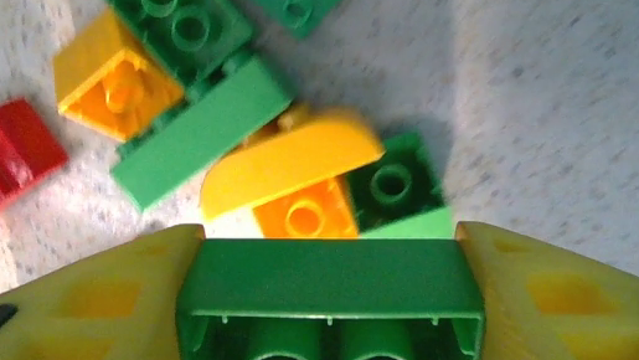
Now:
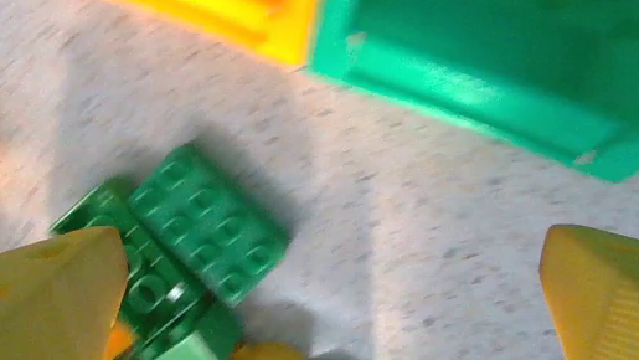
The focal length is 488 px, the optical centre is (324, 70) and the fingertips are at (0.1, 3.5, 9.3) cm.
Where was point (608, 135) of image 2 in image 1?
out of view
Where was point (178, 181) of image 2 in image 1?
out of view
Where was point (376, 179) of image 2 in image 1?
out of view
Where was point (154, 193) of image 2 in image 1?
out of view
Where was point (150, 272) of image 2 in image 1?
[193, 2]
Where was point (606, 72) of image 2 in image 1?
out of view
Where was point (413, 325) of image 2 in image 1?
[500, 77]
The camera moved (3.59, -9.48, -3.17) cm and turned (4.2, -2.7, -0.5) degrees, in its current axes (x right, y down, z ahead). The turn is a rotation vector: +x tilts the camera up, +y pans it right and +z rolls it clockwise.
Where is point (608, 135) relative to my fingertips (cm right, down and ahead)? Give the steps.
In image 1: out of view, so can't triangulate
Estimated depth ~ 16.1 cm
Right of the camera = (x - centre x) * depth / focal length = (608 - 324) * 16.1 / 488 = 9.4 cm
Down from the camera = (y - centre y) * depth / focal length = (135 - 70) * 16.1 / 488 = 2.1 cm
From the fingertips = (right, down, depth) - fingertips = (9.4, 2.1, 16.1) - (0.1, 3.5, 9.3) = (9.3, -1.4, 6.8) cm
Between the fingers? no
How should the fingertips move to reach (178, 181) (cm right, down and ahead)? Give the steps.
In image 1: out of view, so can't triangulate
Estimated depth ~ 19.7 cm
Right of the camera = (x - centre x) * depth / focal length = (178 - 324) * 19.7 / 488 = -5.9 cm
Down from the camera = (y - centre y) * depth / focal length = (181 - 70) * 19.7 / 488 = 4.5 cm
From the fingertips = (right, down, depth) - fingertips = (-5.9, 4.5, 19.7) - (0.1, 3.5, 9.3) = (-6.0, 1.0, 10.4) cm
Between the fingers? no
